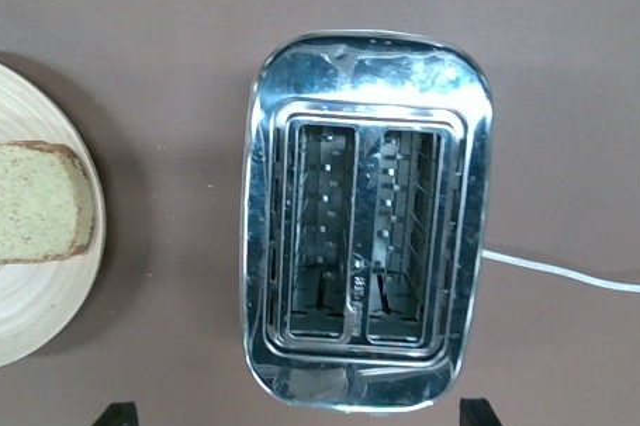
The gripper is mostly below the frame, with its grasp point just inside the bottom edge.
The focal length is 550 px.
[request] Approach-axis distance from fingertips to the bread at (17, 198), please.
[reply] Approx. 12.8 inches.
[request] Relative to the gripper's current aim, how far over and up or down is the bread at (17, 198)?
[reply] Needs 10.6 inches to the left and 1.3 inches up to point at the bread at (17, 198).
